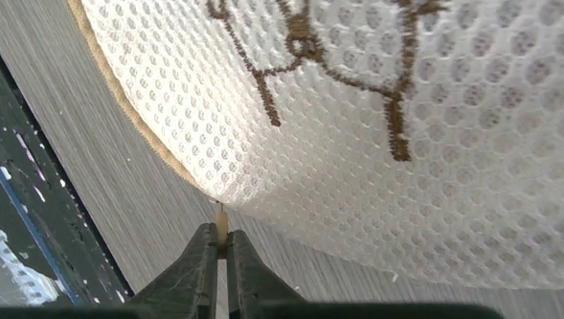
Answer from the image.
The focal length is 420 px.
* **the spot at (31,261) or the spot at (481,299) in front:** the spot at (481,299)
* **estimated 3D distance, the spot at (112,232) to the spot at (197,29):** 19.3 cm
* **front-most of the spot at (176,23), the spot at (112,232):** the spot at (176,23)
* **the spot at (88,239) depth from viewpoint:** 26.7 cm
